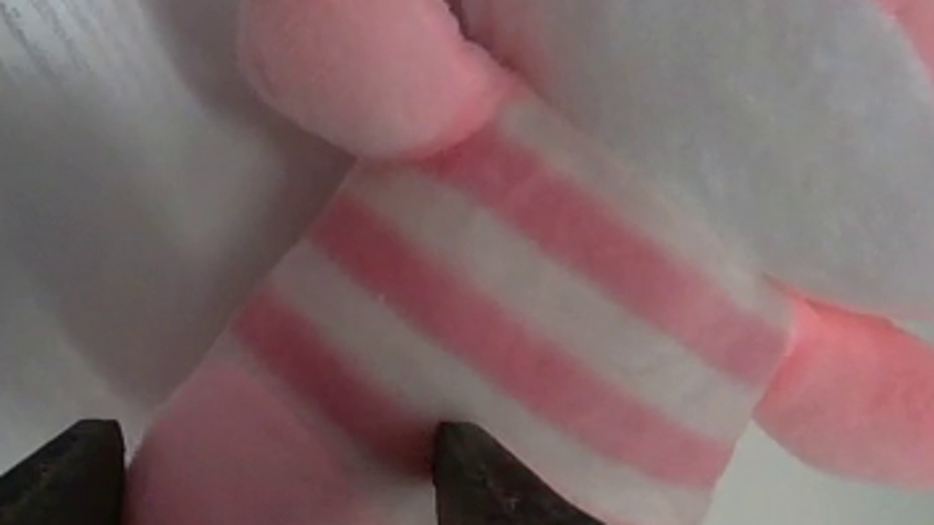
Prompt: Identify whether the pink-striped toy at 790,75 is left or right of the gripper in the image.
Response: Right.

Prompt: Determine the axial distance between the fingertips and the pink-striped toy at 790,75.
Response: Roughly 1.7 cm.

